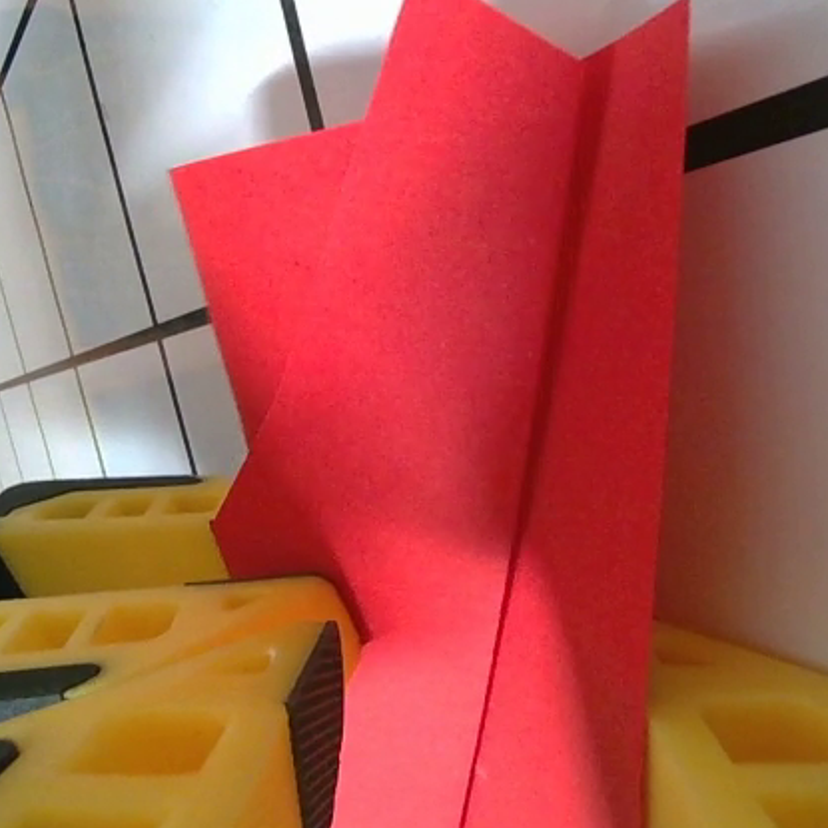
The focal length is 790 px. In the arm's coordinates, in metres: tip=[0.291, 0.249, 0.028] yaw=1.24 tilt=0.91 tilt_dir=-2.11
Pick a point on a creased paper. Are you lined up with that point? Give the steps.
Creased paper: at (465, 322)
Where the gripper would land if it went straight down: (466, 655)
Error right in the picture ≈ 0.000 m
Error up in the picture ≈ 0.041 m
Picture right, in the arm's axes = (cos(yaw), sin(yaw)) = (cos(1.24), sin(1.24)) = (0.325, 0.946)
Picture up, in the arm's axes = (-sin(yaw), cos(yaw)) = (-0.946, 0.325)
Move = error right × picture right + error up × picture up = 0.000 × (0.325, 0.946) + 0.041 × (-0.946, 0.325) = (-0.039, 0.013) m
Target = tip + move = (0.291, 0.249) + (-0.039, 0.013) = (0.252, 0.262) m
Distance to move = √((-0.039)² + 0.013²) = 0.041 m
Lined up (within 0.02 m)? 0.041 ≥ 0.02, so no
